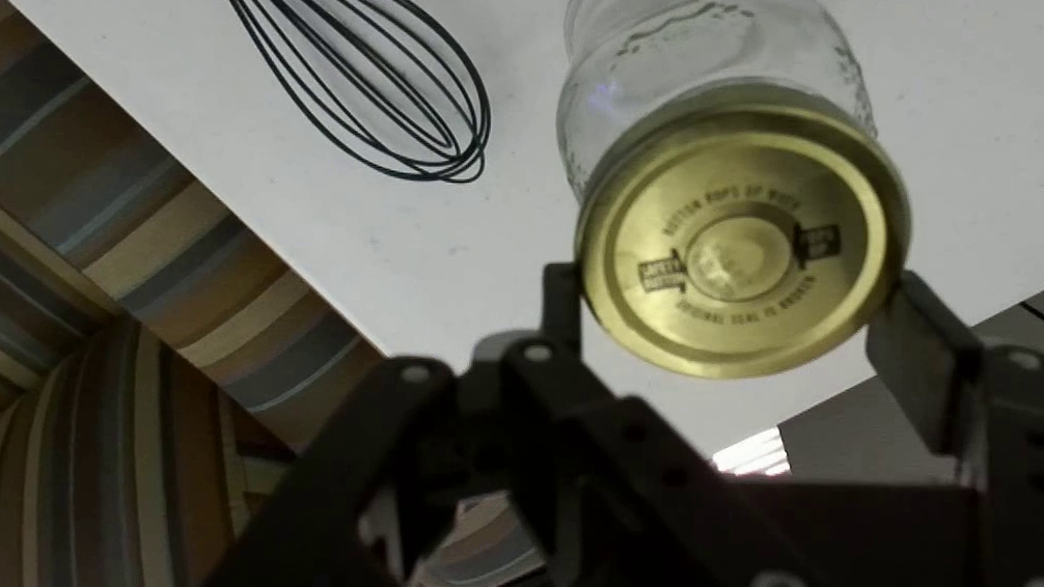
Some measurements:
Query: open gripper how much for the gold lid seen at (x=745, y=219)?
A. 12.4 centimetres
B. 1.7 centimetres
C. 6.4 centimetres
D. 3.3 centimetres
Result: C. 6.4 centimetres
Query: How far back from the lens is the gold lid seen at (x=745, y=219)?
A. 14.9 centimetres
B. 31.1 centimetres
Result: A. 14.9 centimetres
